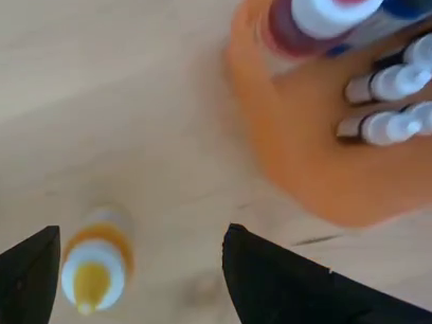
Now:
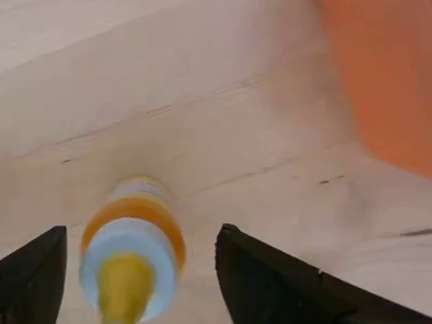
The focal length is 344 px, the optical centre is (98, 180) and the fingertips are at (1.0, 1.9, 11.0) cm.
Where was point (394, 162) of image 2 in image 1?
[286, 191]
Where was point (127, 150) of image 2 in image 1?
[97, 185]
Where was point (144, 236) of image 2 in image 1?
[103, 252]
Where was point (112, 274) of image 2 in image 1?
[82, 278]
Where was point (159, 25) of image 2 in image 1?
[118, 90]
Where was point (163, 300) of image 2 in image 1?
[115, 296]
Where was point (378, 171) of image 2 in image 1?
[278, 197]
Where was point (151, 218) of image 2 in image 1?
[111, 239]
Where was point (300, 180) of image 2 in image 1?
[224, 206]
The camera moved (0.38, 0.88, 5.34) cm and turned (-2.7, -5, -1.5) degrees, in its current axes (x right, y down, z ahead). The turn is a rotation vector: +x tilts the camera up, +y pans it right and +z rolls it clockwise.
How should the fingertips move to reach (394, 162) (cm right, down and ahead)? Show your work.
In image 1: (286, 191)
Lens distortion: small
Corrected for the turn = (286, 191) rotated by (2.7, 5, 1.5) degrees = (327, 181)
Disparity in x = 327 - 394 = -67 px
Pixels from centre = 327 - 98 = 229 px
Depth = (focal length × move right - pixels from centre × move ahead) / disparity = (344 × 0.38 - 229 × 5.34) / (-67) = (130.72 - 1222.86) / (-67) = -1092.14 / (-67) = 16.3 cm
Right of the camera ≈ 14.2 cm
Down from the camera ≈ -0.9 cm
From the fingertips = (right, down, depth) - fingertips = (14.2, -0.9, 16.3) - (1.0, 1.9, 11.0) = (13.2, -2.8, 5.3) cm
Between the fingers? no
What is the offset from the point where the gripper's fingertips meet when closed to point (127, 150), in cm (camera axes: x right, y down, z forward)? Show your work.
In image 1: (97, 185)
Lens distortion: small
Corrected for the turn = (97, 185) rotated by (2.7, 5, 1.5) degrees = (127, 169)
Disparity in y = 169 - 150 = 19 px
Pixels from centre = 169 - 180 = -11 px
Depth = (focal length × move down - pixels from centre × move ahead) / disparity = (344 × 0.88 - (-11) × 5.34) / 19 = (302.72 - (-58.74)) / 19 = 361.46 / 19 = 19.0 cm
Right of the camera = (x - centre x) × depth / focal length = (127 - 98) × 19.0 / 344 = 1.6 cm
Down from the camera = (y - centre y) × depth / focal length = (150 - 180) × 19.0 / 344 = -1.7 cm
From the fingertips = (right, down, depth) - fingertips = (1.6, -1.7, 19.0) - (1.0, 1.9, 11.0) = (0.6, -3.6, 8.0) cm
Between the fingers? no
